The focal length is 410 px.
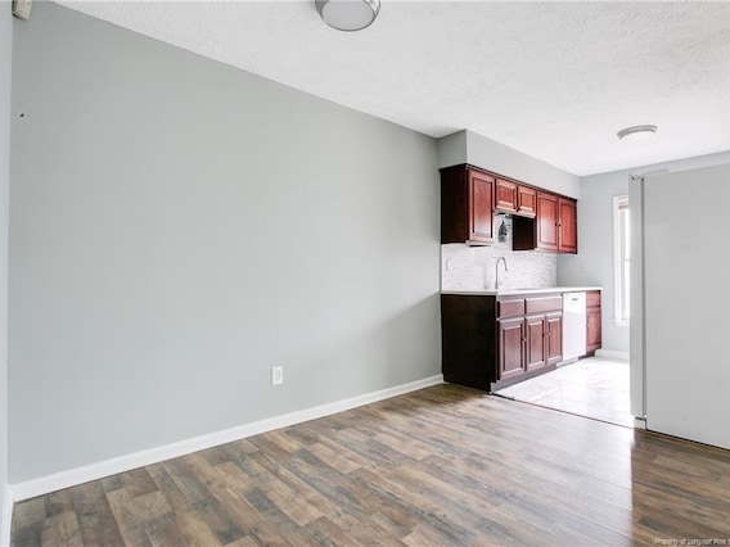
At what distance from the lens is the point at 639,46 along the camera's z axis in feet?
7.91

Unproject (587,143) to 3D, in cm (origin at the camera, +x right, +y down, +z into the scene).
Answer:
(231, -135, 420)

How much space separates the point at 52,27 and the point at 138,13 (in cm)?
41

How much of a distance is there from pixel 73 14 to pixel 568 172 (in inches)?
210

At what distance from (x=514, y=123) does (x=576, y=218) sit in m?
2.61

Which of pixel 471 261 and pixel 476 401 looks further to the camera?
pixel 471 261

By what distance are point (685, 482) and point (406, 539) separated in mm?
1475

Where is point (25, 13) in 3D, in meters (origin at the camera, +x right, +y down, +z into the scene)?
(-1.59, -1.22, 2.01)

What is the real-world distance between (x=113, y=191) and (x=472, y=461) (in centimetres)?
247

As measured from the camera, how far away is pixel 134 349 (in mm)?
2348

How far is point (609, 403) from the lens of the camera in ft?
10.8

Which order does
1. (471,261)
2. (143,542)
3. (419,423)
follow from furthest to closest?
(471,261)
(419,423)
(143,542)

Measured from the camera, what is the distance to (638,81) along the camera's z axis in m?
2.84

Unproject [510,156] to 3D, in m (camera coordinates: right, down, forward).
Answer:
(1.58, -1.27, 4.43)

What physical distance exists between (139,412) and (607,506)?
2.42m

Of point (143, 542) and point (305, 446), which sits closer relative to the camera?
point (143, 542)

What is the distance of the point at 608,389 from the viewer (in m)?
3.71

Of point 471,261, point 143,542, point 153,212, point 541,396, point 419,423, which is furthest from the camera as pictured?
point 471,261

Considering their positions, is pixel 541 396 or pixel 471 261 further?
pixel 471 261

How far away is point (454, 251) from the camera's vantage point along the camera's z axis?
4.28m

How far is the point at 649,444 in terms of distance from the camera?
247 cm

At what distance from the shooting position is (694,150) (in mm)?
4427

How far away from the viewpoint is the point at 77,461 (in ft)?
7.13
